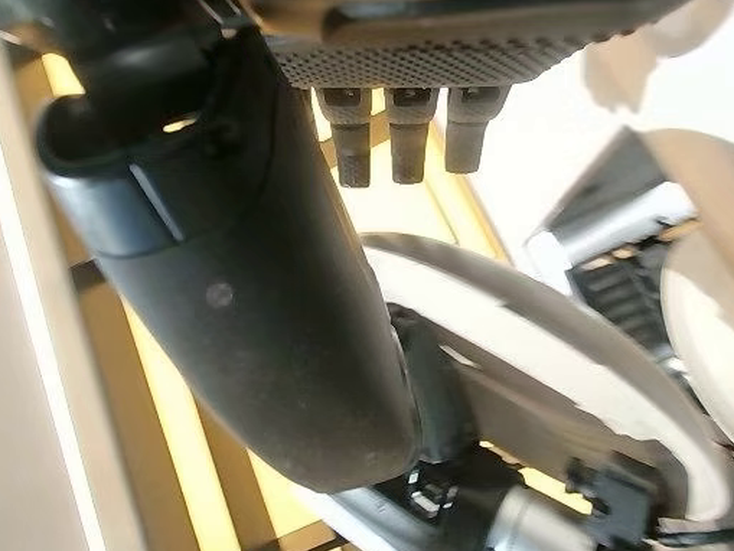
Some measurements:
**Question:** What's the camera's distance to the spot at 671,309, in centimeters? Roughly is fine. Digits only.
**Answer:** 42

